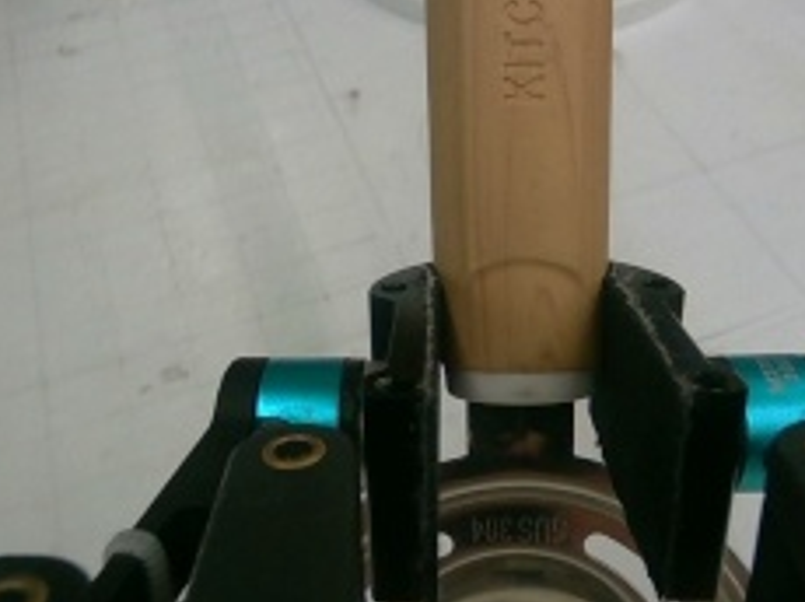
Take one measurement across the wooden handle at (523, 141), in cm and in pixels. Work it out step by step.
Physical size ~ 2.3 cm
Edges: (432, 141), (607, 141)
Size in the image = 607 - 432 = 175 px
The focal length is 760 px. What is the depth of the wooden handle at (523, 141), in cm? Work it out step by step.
Depth = focal length * physical size / size in the image = 760 * 2.3 / 175 = 10.0 cm
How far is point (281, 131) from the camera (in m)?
0.313
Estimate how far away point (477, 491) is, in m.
0.096
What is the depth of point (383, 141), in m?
0.309
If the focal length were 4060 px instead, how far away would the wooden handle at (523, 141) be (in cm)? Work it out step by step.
Depth = focal length * physical size / size in the image = 4060 * 2.3 / 175 = 53.4 cm
